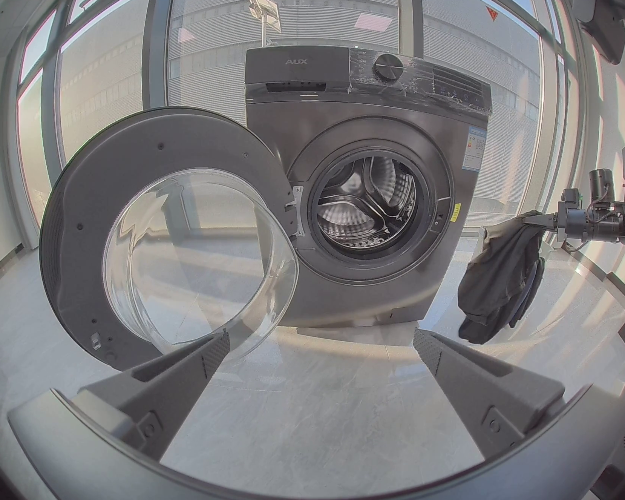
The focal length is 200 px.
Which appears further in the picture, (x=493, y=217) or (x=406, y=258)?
(x=493, y=217)

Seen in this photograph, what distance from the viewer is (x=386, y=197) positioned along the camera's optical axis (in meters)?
0.75

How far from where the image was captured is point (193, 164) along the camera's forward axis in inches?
8.54

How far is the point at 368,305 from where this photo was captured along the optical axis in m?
0.64

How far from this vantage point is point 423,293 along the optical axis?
0.62 meters

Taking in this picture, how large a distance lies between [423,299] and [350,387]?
0.39 metres

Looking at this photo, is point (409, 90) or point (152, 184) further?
point (409, 90)

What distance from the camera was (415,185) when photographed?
0.46 metres

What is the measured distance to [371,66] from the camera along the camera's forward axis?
0.28 metres

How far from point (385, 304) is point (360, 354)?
19.4cm

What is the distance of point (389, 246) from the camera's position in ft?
1.90

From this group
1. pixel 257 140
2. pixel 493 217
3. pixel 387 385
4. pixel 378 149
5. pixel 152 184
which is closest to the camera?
pixel 152 184

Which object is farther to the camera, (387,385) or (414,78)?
(387,385)

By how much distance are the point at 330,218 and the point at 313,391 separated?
0.62 meters

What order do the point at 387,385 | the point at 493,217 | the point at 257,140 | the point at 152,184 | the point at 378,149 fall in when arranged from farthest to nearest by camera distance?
the point at 493,217 → the point at 387,385 → the point at 378,149 → the point at 257,140 → the point at 152,184

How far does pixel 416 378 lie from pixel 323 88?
83.7cm

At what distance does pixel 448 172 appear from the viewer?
40.1 cm

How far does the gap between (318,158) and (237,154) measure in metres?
0.20

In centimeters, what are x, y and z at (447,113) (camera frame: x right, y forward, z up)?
(30.3, 31.7, 30.2)

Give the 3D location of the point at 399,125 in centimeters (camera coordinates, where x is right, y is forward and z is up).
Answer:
(18.8, 34.9, 26.8)

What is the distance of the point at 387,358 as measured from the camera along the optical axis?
23.81 inches

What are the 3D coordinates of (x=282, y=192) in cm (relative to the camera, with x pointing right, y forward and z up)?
(-5.9, 36.9, 11.2)

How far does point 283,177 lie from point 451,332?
0.84 m
